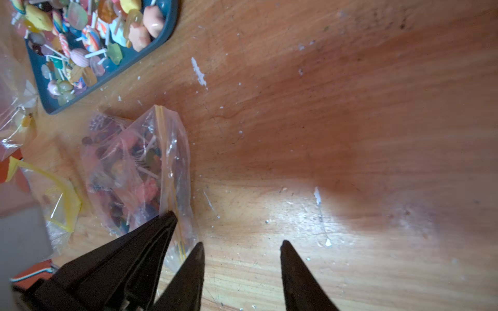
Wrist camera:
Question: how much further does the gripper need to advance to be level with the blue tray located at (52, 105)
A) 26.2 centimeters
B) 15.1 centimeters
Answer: A

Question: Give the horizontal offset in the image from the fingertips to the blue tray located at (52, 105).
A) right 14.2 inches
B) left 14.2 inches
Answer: B

